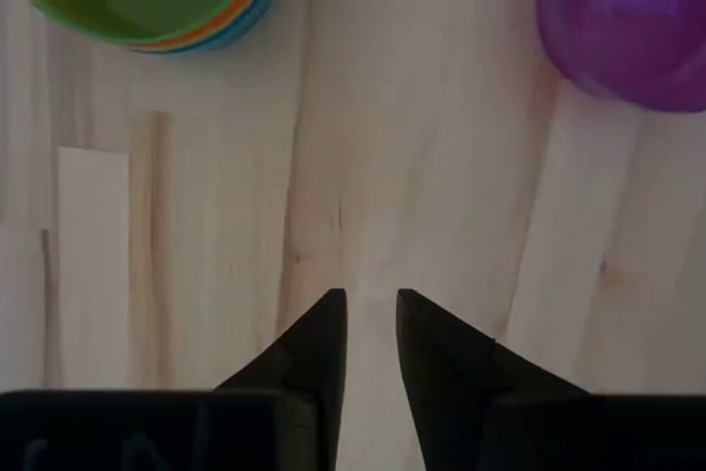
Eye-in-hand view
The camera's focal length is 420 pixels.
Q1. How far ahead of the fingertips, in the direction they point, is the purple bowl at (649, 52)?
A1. 5.5 inches.

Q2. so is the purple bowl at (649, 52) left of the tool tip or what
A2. No.

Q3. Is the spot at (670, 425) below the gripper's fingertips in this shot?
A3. Yes.

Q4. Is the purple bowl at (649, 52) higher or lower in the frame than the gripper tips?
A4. Higher.

